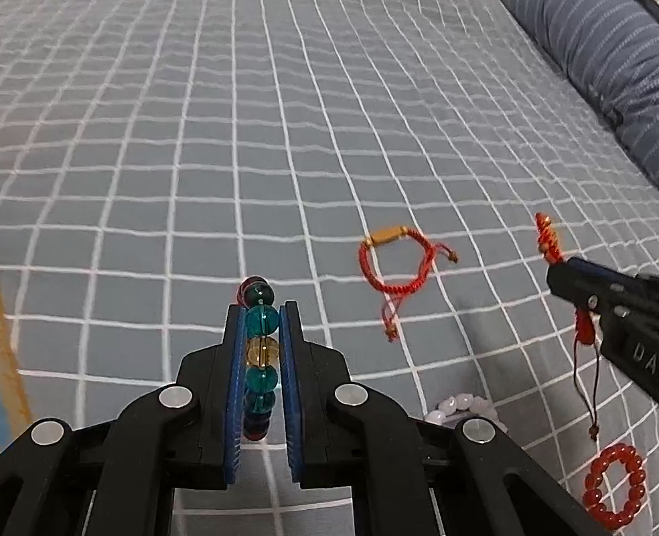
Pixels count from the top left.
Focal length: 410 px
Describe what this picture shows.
A black robot gripper holds a string of dark and teal beads over a grey fabric with white grid lines, where several bracelets lie and another black gripper reaches in from the right.
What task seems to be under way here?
Picking up bracelets
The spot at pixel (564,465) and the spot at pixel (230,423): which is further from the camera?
the spot at pixel (564,465)
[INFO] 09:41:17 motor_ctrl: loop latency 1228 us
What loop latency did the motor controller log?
The logged loop latency was 1228 us.
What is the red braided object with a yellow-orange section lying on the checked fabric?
It is a braided cord bracelet.
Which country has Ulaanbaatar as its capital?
Ulaanbaatar is the capital of Mongolia.
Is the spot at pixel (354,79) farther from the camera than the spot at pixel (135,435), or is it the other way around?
the spot at pixel (354,79)
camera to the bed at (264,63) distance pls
455 mm
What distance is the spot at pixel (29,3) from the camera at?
458 mm
